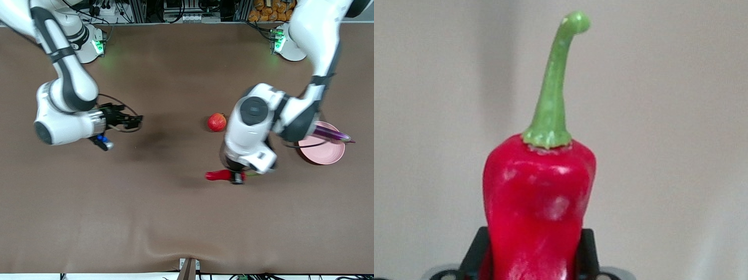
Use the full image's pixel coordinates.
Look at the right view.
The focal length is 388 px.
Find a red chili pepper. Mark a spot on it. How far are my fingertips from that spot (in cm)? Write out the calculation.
Where the fingertips would meet: at (535, 266), depth ≈ 16.4 cm
Red chili pepper: at (536, 245), depth ≈ 13.4 cm
Forward = object depth - fingertip depth = 13.4 - 16.4 = -3.0 cm
Right of the fingertips ≈ 0.2 cm
Down from the fingertips ≈ -1.9 cm
Total distance = √(forward² + right² + down²) = √((-3.0)² + 0.2² + (-1.9)²) = 3.6 cm
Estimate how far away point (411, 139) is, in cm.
34.4
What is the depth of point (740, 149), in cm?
40.4
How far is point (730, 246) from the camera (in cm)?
42.1
